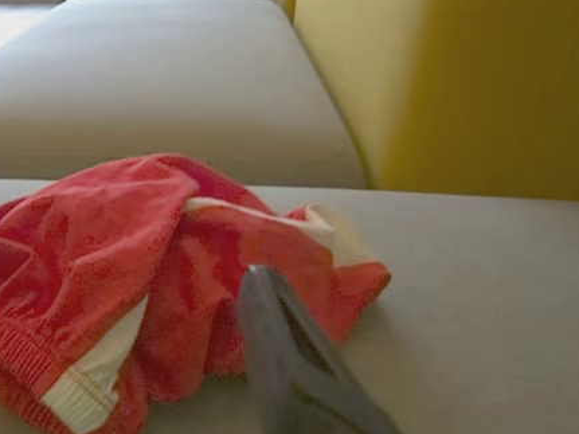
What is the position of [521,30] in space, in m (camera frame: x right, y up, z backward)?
(0.188, 0.157, -0.621)

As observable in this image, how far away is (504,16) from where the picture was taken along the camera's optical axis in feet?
2.031

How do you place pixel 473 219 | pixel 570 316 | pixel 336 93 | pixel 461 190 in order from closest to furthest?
pixel 570 316 < pixel 473 219 < pixel 461 190 < pixel 336 93

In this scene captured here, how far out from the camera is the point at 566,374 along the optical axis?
0.355 meters

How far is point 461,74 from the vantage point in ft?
2.127

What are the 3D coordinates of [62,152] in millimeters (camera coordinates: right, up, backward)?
(-243, 70, -705)

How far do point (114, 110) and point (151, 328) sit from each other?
0.543 metres

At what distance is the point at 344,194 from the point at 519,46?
0.734 ft

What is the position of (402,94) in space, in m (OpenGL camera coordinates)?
(0.105, 0.118, -0.695)

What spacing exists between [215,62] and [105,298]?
76.6cm

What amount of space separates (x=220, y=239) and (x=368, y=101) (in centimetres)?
54.8

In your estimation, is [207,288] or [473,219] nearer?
[207,288]

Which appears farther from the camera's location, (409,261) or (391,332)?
(409,261)

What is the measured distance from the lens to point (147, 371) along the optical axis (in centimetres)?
26.3

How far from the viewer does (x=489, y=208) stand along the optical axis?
520 millimetres

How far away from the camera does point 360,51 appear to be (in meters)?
0.861

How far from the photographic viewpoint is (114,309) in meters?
0.229

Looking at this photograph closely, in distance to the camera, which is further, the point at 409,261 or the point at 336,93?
the point at 336,93

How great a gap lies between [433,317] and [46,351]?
0.219 m

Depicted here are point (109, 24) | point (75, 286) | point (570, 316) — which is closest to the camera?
point (75, 286)

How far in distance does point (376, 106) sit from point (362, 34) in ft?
0.464

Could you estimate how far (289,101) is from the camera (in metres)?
0.827

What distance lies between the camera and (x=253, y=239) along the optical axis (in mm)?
284
